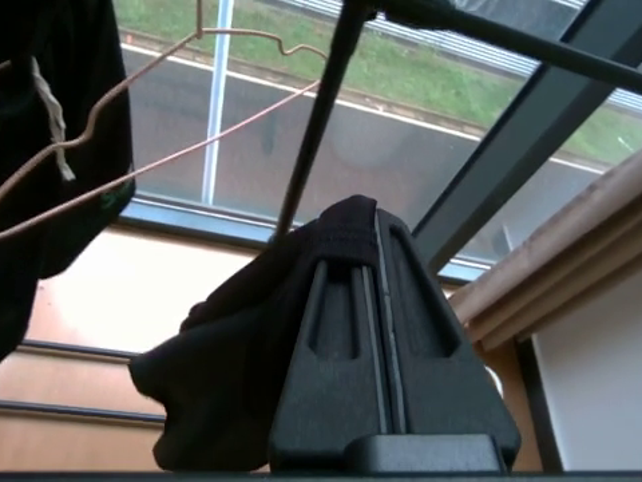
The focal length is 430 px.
> checking depth order, point (23, 390) or point (194, 169) nearer the camera?
point (23, 390)
> How far is it from point (181, 233) over to point (531, 101) (cm)? No need to be exact. Leave out the unit.
103
> What's the spatial distance between point (361, 102) and point (143, 332) (cm)? No need to be exact. Leave out the unit.
85
> Could you estimate how far point (361, 102) is from the camera (cm)? No need to be exact. Leave out the unit.
113
> Of point (178, 166) and point (531, 101), which one is farther from the camera?
point (178, 166)
> the depth at point (181, 233) (cm)? No need to be exact. Leave out the unit.
137
> How far is point (143, 332) from me, looking through this camera (cm)? No need to be exact. Leave out the unit.
121
> I'm wondering how far point (194, 169) is from point (23, 390). I need it in cm. No need to be exact. Leave out the unit.
71
